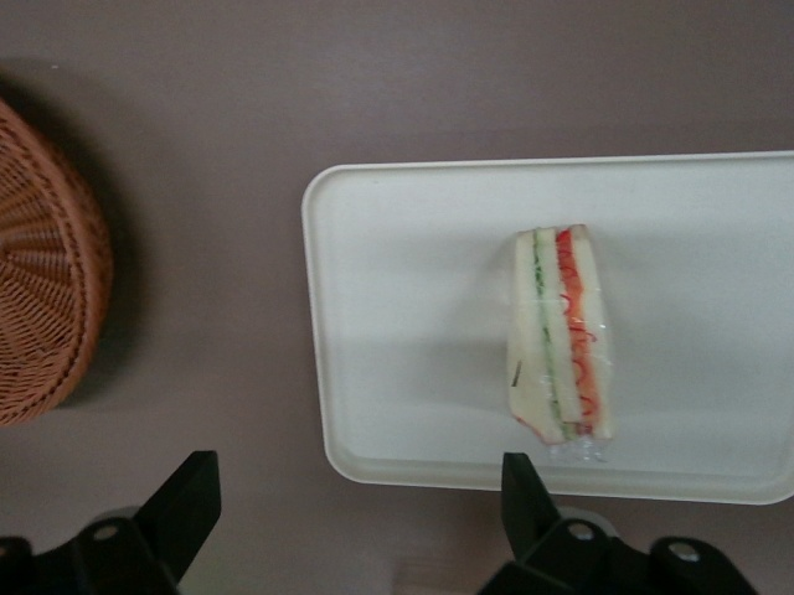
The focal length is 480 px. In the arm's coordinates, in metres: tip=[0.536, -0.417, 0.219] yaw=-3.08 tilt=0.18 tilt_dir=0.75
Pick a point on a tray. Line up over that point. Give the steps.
Tray: pixel (410, 311)
Spot straight below the gripper: (422, 295)
Error right in the picture ~ -0.010 m
Error up in the picture ~ -0.014 m
Picture right, in the arm's axes = (cos(yaw), sin(yaw)) = (cos(-3.08), sin(-3.08)) = (-0.998, -0.062)
Picture up, in the arm's axes = (-sin(yaw), cos(yaw)) = (0.062, -0.998)
Move = error right * picture right + error up * picture up = -0.010 * (-0.998, -0.062) + (-0.014) * (0.062, -0.998) = (0.009, 0.015) m
New position = tip + move = (0.536, -0.417) + (0.009, 0.015) = (0.545, -0.402) m
Length of the move = sqrt(0.009**2 + 0.015**2) = 0.017 m
Already lined up (within 0.02 m)? 0.017 < 0.02, so yes
